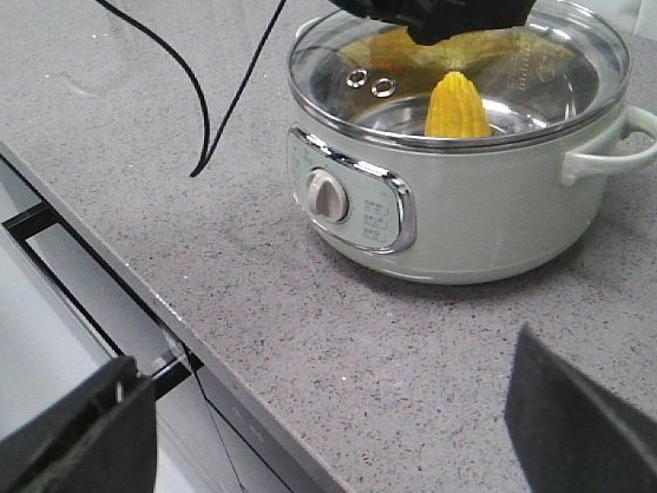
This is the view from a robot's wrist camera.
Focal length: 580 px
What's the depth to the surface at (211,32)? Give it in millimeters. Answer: Around 817 mm
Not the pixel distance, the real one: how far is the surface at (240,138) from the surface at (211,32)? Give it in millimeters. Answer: Around 285 mm
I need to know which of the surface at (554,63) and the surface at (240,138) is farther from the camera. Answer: The surface at (240,138)
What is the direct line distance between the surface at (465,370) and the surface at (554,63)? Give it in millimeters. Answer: Around 249 mm
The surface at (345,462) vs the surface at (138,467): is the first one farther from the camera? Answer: Yes
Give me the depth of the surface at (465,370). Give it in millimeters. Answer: Around 389 mm
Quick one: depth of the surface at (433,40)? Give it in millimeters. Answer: Around 366 mm
